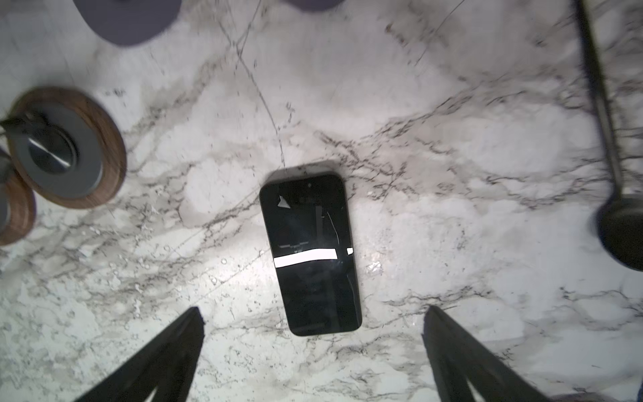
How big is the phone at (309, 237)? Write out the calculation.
Physical span ≈ 14.3 cm
Edge pixels: (299, 178), (326, 333)
Span in pixels = √((326 − 299)² + (333 − 178)²) = 157 px
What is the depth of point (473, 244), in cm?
19.8
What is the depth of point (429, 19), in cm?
15.8
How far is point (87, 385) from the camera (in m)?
0.252
